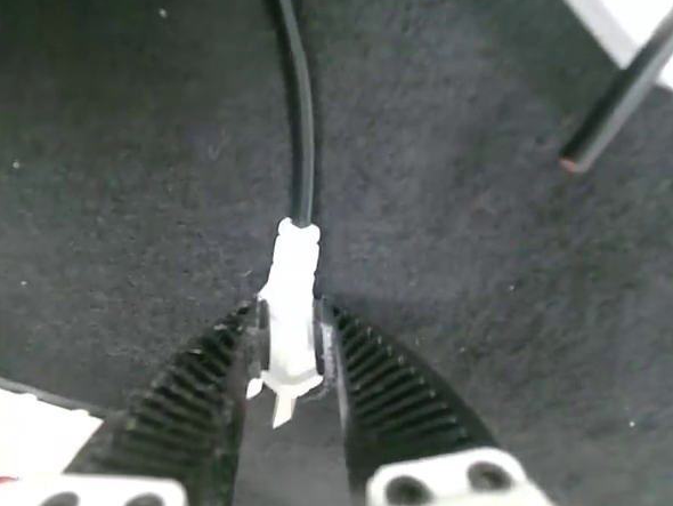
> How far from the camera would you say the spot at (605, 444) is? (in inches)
approx. 5.8 inches
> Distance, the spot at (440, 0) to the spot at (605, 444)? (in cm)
approx. 12.6 centimeters
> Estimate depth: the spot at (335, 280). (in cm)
approx. 12.1 centimeters
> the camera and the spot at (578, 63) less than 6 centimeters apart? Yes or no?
no
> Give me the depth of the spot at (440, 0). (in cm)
approx. 8.9 centimeters
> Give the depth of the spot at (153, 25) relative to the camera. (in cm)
approx. 9.3 centimeters
